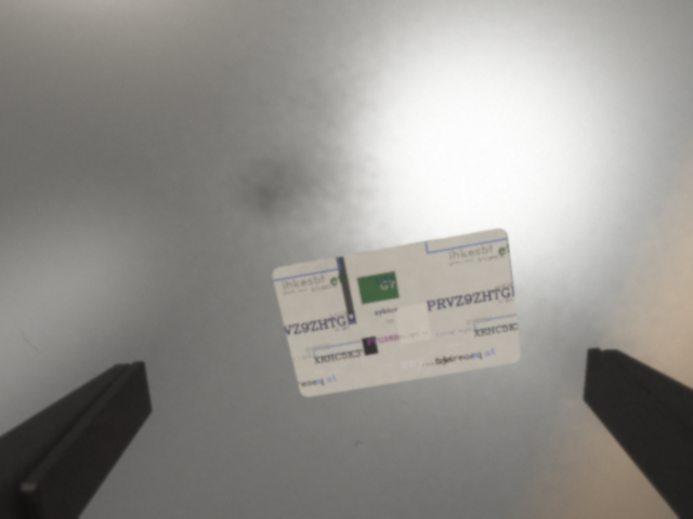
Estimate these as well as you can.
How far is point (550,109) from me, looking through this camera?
about 17.1 cm
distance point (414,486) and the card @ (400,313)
about 7.9 cm
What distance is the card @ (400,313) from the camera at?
about 19.1 cm
